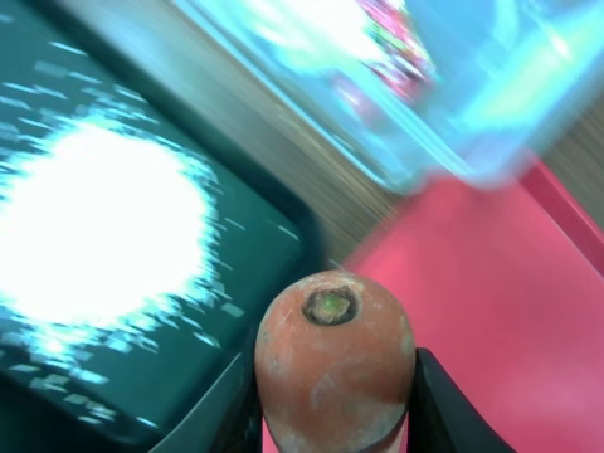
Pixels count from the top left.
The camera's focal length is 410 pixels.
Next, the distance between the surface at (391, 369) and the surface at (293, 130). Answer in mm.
206 millimeters.
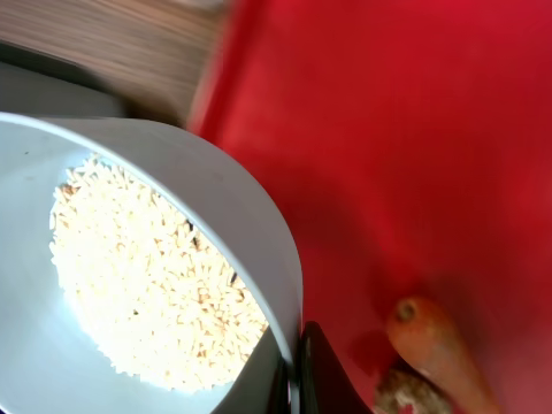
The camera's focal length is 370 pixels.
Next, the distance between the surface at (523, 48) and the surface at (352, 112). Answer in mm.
101 millimeters.
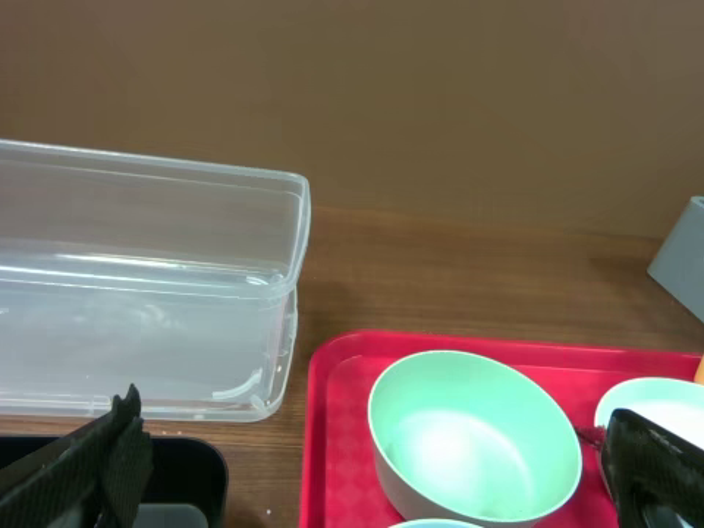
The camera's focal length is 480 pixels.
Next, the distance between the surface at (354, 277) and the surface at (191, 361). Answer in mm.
208 millimeters.
